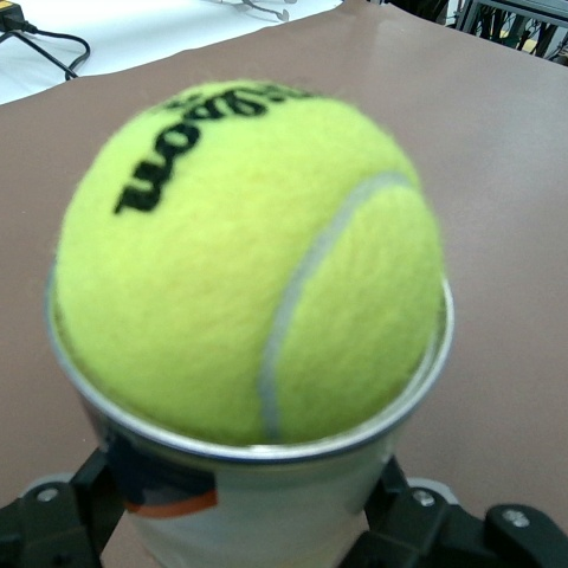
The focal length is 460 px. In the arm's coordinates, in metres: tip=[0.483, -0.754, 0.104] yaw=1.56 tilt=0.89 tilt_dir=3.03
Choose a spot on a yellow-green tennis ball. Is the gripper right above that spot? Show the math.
Yellow-green tennis ball: pixel (249, 271)
Spot straight below the gripper: (249, 462)
Error right in the picture ≈ -0.008 m
Error up in the picture ≈ -0.028 m (as if seen from straight overhead; perspective puts the point's pixel above the landing spot)
Picture right, in the arm's axes = (cos(yaw), sin(yaw)) = (cos(1.56), sin(1.56)) = (0.011, 1.000)
Picture up, in the arm's axes = (-sin(yaw), cos(yaw)) = (-1.000, 0.011)
Move = error right × picture right + error up × picture up = -0.008 × (0.011, 1.000) + (-0.028) × (-1.000, 0.011) = (0.028, -0.008) m
Target = tip + move = (0.483, -0.754) + (0.028, -0.008) = (0.511, -0.762) m
Distance to move = √(0.028² + (-0.008)²) = 0.029 m
Lined up (within 0.02 m)? 0.029 ≥ 0.02, so no
